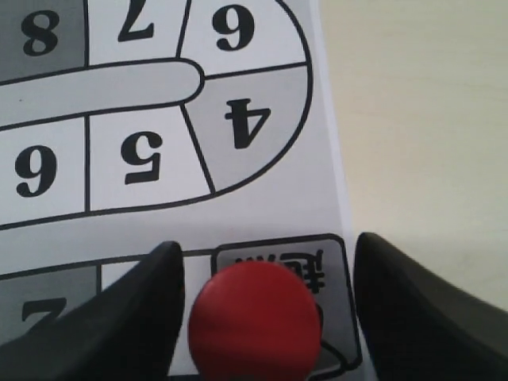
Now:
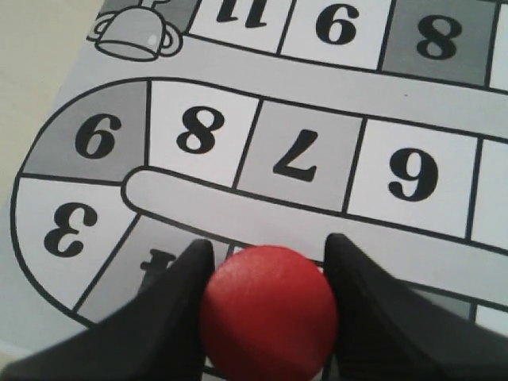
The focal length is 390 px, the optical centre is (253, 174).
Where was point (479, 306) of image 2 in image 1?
[102, 265]
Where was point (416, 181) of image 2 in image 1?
[39, 176]
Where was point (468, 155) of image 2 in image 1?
[79, 135]
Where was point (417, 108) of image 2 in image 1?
[31, 107]
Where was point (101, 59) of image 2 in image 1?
out of view
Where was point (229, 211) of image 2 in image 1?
out of view
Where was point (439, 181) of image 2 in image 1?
[58, 168]
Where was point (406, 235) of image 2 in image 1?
[36, 227]
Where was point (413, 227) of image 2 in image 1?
[42, 218]
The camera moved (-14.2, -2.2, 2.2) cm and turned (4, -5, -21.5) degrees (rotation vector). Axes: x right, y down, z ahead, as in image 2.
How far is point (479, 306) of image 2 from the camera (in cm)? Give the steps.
Match in image 1: (102, 265)
Lens distortion: small
Without the rotation = (102, 265) rotated by (-4, 5, 21.5) degrees = (110, 235)
Parallax in x = 110 - 479 = -369 px
Pixels from centre = 110 - 253 = -143 px
Depth = (focal length * move right - pixels from centre * move ahead) / parallax = (390 * (-14.2) - (-143) * 2.2) / (-369) = (-5538 - (-314.6)) / (-369) = -5223.4 / (-369) = 14.2 cm
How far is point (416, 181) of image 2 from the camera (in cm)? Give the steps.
Match in image 1: (39, 176)
Lens distortion: small
Without the rotation = (39, 176) rotated by (-4, 5, 21.5) degrees = (90, 133)
Parallax in x = 90 - 416 = -326 px
Pixels from centre = 90 - 253 = -163 px
Depth = (focal length * move right - pixels from centre * move ahead) / parallax = (390 * (-14.2) - (-163) * 2.2) / (-326) = (-5538 - (-358.6)) / (-326) = -5179.4 / (-326) = 15.9 cm
